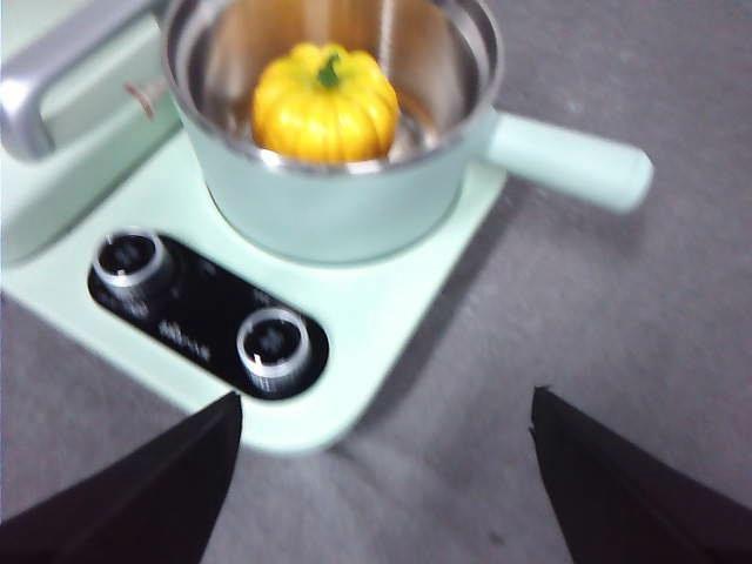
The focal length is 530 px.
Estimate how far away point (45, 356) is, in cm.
31.0
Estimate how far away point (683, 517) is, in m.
0.072
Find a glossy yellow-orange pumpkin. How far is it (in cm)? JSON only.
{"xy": [326, 105], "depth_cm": 27.5}
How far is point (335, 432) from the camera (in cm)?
24.8
